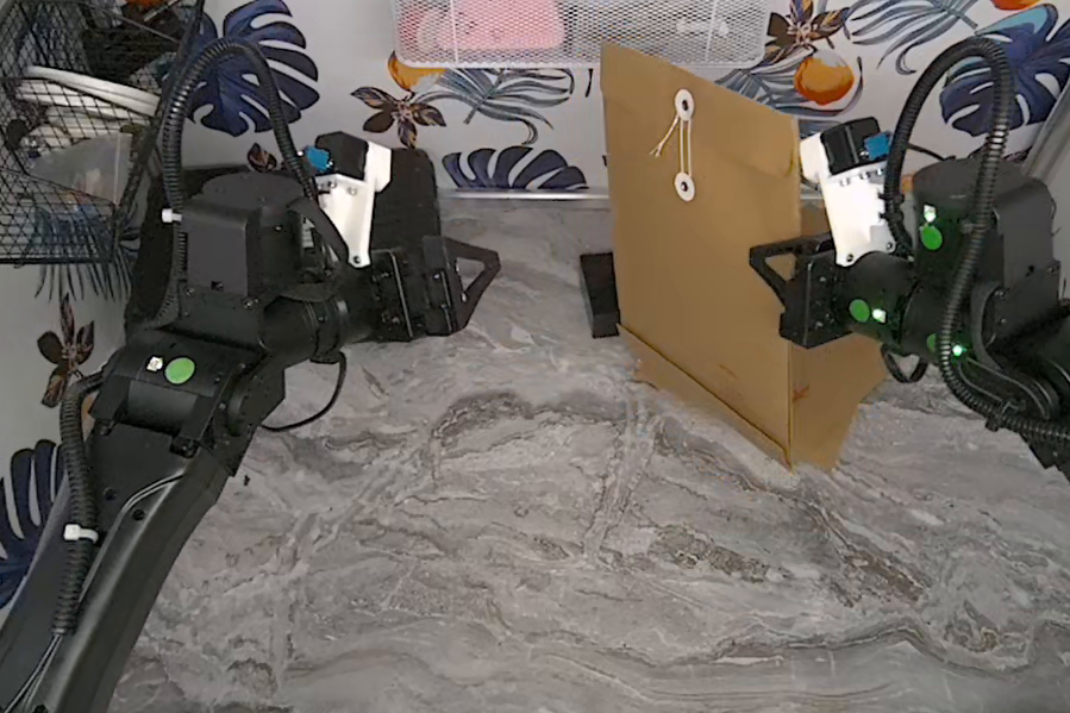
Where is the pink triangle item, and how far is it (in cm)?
(508, 2), 92.7 cm
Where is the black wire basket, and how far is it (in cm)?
(16, 135), 85.8 cm
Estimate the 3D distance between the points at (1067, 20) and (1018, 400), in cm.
80.0
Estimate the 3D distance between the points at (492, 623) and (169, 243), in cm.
62.2
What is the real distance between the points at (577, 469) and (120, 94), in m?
0.596
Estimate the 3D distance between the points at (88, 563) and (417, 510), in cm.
53.6
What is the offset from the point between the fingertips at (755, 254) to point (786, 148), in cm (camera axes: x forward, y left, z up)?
-8.1, -0.2, 6.8
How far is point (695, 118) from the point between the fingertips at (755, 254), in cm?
11.5
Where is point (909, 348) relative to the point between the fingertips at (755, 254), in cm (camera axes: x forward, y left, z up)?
-13.7, -6.4, -6.5
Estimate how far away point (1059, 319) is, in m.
0.511
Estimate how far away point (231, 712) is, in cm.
82.2
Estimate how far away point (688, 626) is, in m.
0.873
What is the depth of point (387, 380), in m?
1.055
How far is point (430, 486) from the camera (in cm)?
97.1
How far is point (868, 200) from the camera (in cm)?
58.4
